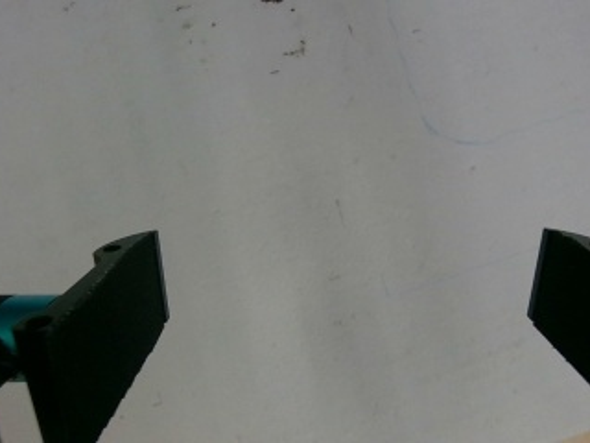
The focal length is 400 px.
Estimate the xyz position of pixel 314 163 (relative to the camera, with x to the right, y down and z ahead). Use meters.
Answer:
(0.012, -0.034, 0.238)

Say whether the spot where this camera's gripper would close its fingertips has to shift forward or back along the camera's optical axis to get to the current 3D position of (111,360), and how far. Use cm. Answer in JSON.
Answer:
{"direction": "back", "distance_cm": 3.7}

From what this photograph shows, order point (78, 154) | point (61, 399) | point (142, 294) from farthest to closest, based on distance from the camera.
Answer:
point (78, 154)
point (142, 294)
point (61, 399)

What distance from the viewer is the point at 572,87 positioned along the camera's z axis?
24.2 centimetres

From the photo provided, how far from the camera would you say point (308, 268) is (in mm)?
240

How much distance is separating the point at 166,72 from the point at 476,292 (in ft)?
0.74

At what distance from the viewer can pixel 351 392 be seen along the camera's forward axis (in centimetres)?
24.4

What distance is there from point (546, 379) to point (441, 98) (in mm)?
187

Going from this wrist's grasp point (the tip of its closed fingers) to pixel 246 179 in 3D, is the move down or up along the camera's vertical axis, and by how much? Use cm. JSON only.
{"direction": "up", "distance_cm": 3.1}

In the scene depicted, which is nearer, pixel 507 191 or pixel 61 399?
pixel 61 399

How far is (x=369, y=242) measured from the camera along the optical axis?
0.24 meters

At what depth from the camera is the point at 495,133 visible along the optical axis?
0.792 ft

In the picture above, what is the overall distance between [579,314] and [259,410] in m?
0.20

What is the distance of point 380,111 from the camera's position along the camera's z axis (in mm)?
238

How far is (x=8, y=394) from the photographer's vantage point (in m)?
0.24

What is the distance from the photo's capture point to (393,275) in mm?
242

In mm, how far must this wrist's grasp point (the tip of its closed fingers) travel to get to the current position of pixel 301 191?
129

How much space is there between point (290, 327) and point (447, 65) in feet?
0.60

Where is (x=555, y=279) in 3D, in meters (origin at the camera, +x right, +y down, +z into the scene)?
(0.060, 0.013, 0.091)

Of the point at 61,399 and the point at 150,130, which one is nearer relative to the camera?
the point at 61,399

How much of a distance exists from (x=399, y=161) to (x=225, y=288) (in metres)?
0.13

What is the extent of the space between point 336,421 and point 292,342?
57mm

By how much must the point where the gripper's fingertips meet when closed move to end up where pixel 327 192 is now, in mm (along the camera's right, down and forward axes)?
(8, -23, 127)

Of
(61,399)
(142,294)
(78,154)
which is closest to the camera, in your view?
(61,399)

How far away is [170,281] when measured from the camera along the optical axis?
23.8 cm

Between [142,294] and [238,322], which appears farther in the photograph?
[238,322]

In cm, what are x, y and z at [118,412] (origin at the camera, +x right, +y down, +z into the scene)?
(-10.5, 11.4, 24.0)
